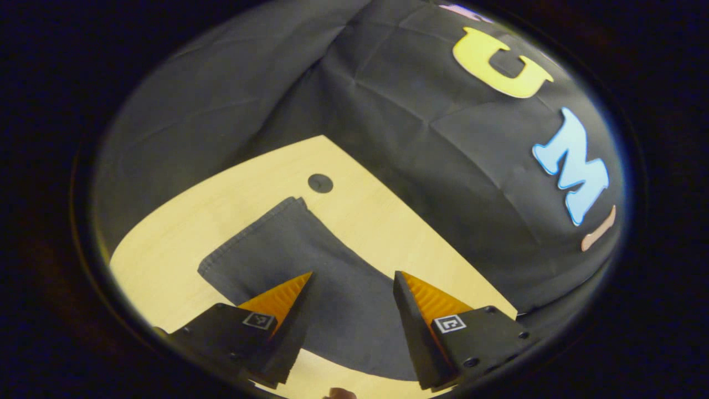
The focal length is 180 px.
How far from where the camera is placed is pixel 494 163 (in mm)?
359

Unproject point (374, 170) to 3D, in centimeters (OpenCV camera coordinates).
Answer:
(7.0, -13.5, 60.5)

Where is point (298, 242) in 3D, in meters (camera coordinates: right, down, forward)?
(-0.089, 0.068, 0.266)

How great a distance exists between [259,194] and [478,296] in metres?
0.64

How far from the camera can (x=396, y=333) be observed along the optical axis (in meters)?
0.22

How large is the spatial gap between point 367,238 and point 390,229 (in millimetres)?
66

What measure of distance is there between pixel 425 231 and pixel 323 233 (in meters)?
0.26

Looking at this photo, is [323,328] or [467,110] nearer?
[323,328]

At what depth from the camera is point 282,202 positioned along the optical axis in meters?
0.29

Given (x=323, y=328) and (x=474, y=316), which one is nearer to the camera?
(x=474, y=316)

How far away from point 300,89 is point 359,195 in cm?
54.0

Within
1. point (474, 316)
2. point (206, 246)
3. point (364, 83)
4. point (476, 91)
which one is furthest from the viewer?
point (364, 83)

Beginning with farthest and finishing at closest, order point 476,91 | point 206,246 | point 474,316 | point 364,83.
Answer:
point 364,83 → point 476,91 → point 206,246 → point 474,316

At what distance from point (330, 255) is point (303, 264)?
4.9 centimetres

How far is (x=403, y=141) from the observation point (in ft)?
1.62

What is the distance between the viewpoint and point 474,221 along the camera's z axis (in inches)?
18.27

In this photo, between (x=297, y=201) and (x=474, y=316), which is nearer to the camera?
(x=474, y=316)

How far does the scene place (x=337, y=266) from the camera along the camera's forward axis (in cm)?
26.8

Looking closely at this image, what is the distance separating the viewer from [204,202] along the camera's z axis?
8.84 inches

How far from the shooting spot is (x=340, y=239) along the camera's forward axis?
30.4cm

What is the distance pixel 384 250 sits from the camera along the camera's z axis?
0.33 m

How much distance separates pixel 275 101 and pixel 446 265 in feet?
2.65

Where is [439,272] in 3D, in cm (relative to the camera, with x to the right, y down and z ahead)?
(19.9, 18.1, 35.4)
